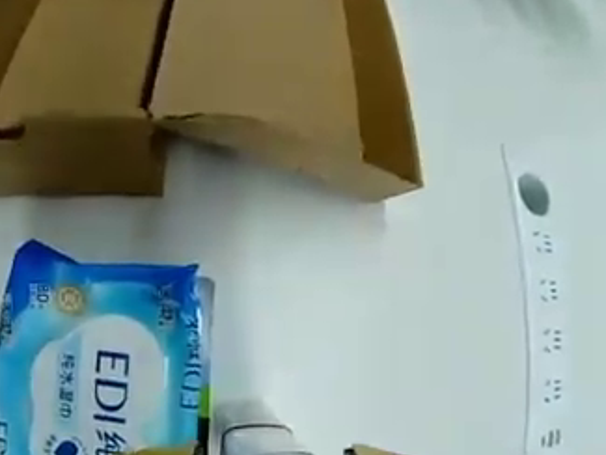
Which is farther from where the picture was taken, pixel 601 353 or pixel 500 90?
pixel 500 90

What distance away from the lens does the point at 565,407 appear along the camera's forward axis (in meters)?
0.261

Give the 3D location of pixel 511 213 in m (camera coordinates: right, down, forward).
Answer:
(0.177, -0.015, 0.302)

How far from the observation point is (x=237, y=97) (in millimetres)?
195

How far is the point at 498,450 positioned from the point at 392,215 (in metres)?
0.196

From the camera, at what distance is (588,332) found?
290 millimetres

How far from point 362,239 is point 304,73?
0.117 m

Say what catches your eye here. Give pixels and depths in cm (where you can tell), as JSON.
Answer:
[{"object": "blue soft wipes packet", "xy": [96, 381], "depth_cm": 16.3}, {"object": "box", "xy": [161, 45]}]

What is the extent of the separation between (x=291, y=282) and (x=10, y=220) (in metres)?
0.190

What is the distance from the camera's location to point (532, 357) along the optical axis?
266 mm

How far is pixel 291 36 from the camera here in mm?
248

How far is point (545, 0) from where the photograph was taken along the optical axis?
0.482m

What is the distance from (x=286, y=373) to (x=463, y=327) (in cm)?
13.0

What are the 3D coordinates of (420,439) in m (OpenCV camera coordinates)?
(0.080, 0.137, 0.226)

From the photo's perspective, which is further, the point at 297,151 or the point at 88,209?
the point at 88,209

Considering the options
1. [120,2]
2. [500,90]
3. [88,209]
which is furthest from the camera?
[500,90]

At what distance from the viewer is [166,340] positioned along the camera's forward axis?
177mm

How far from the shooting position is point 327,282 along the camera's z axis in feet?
0.801
